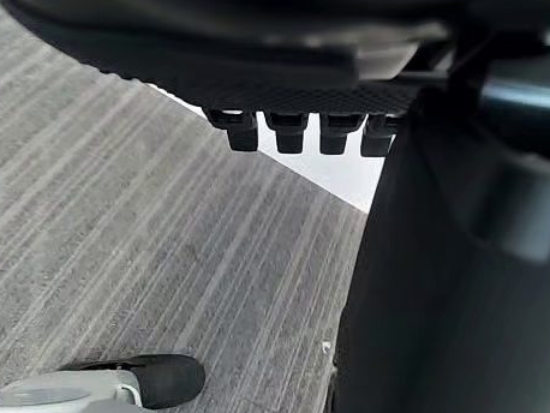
In this picture, how far from the camera is pixel [55, 69]?
Answer:
27.1 inches
In this picture, how far from the camera is pixel [35, 76]?
Answer:
26.4 inches
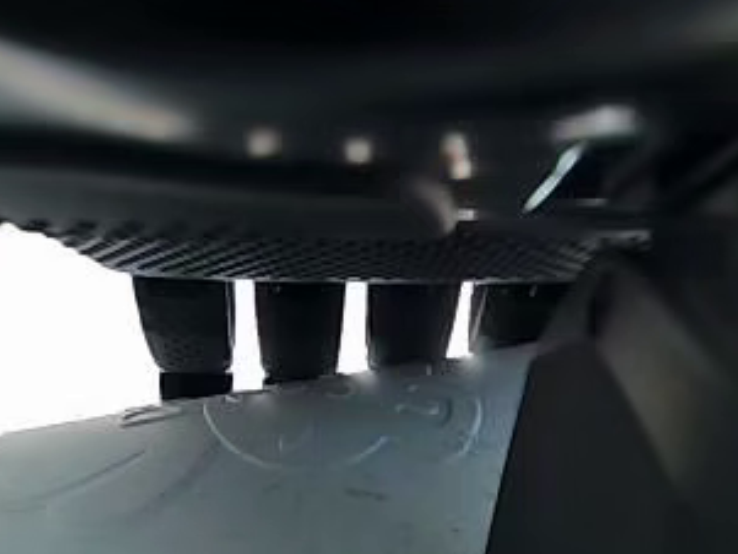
In this picture, how far from the camera is pixel [489, 486]?
Answer:
3.3 inches
In this picture, how far from the camera is pixel [214, 236]?
Answer:
2.8 inches
